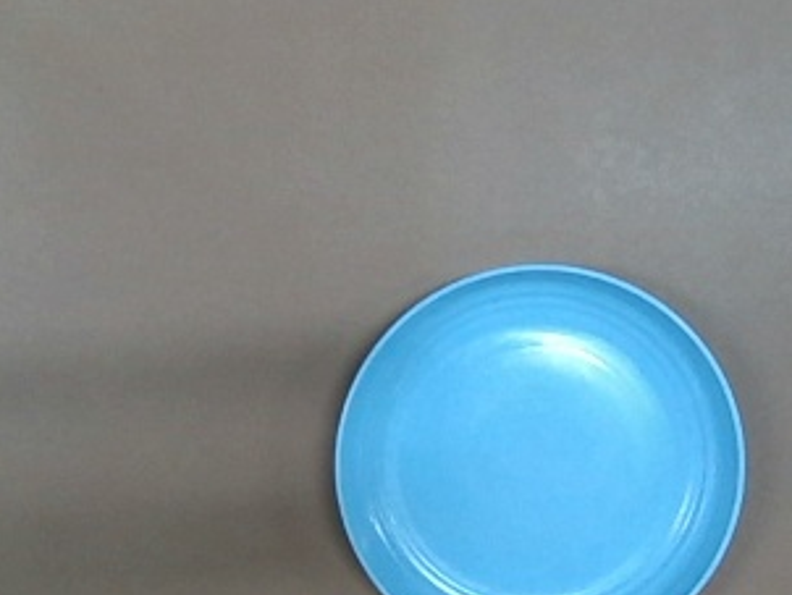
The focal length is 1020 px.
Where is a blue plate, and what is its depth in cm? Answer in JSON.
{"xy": [541, 436], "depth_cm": 50.6}
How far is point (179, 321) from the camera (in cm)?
52.0
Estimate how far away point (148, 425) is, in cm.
52.6
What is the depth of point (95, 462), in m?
0.530
